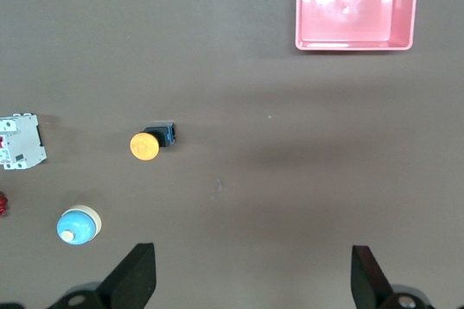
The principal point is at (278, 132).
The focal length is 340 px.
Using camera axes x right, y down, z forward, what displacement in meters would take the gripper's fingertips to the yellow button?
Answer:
(-0.169, -0.044, 0.285)
